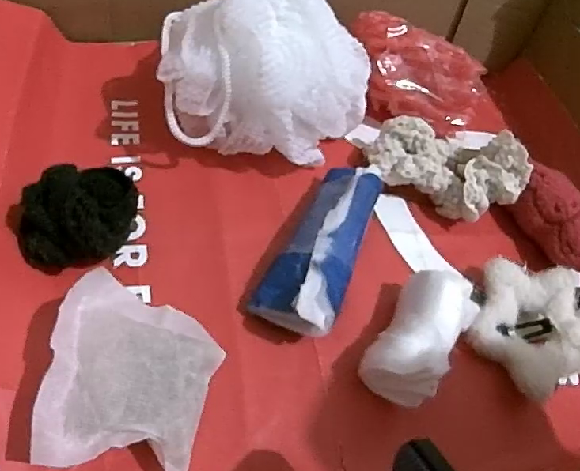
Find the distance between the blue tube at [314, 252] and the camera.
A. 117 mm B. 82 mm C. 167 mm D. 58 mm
C.
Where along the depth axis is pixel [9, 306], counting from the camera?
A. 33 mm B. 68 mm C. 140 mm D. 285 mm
C.
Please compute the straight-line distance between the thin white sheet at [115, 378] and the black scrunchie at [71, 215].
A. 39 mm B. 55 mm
B.
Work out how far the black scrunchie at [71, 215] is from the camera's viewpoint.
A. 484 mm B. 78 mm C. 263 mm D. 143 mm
D.
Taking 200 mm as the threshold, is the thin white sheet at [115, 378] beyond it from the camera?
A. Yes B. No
B.
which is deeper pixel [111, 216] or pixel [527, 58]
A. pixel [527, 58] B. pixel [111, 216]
A.
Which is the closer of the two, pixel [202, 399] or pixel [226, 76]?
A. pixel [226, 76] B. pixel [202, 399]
B.
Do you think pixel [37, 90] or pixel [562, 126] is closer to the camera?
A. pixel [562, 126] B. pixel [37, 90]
B.
